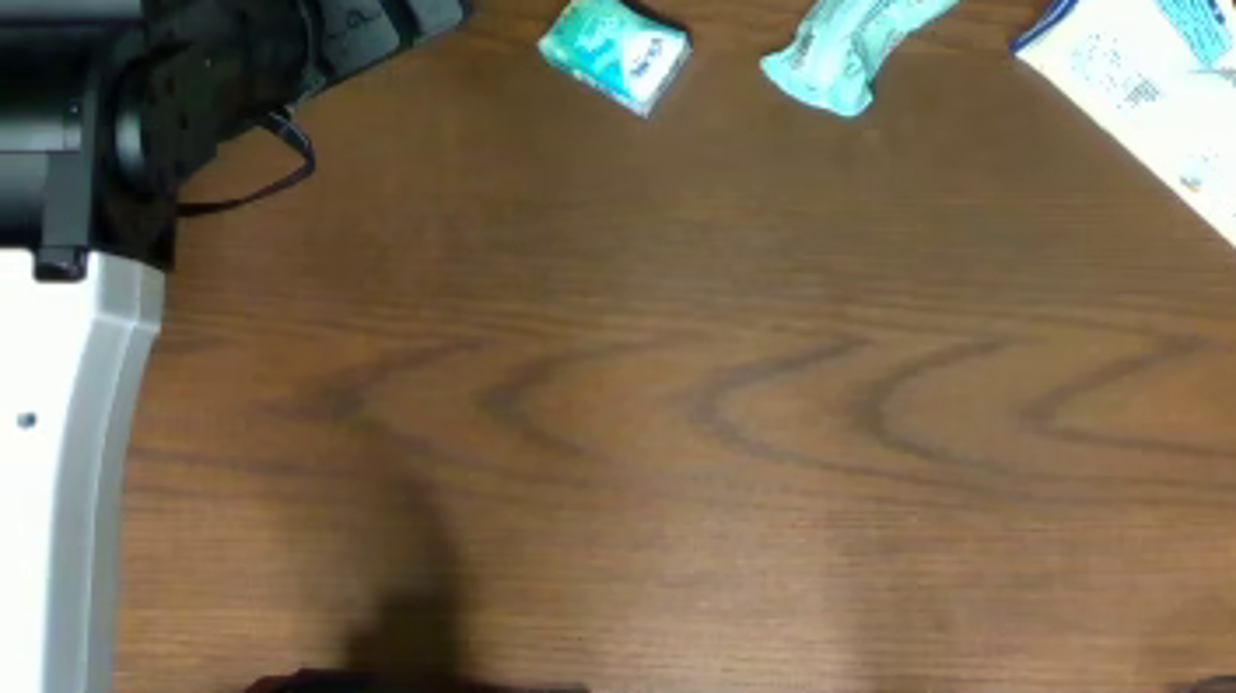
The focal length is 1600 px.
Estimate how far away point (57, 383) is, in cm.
40.0
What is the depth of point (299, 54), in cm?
56.4
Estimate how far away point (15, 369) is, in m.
0.397
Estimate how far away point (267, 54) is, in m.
0.539
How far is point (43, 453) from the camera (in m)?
0.397
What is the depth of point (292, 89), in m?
0.580
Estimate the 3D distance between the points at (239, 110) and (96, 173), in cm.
12.8
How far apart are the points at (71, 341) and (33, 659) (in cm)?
7.7
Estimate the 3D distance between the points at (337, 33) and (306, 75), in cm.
1.9
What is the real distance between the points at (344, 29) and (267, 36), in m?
0.042
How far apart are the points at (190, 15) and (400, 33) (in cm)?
9.0
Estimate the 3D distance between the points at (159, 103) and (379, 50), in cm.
15.0
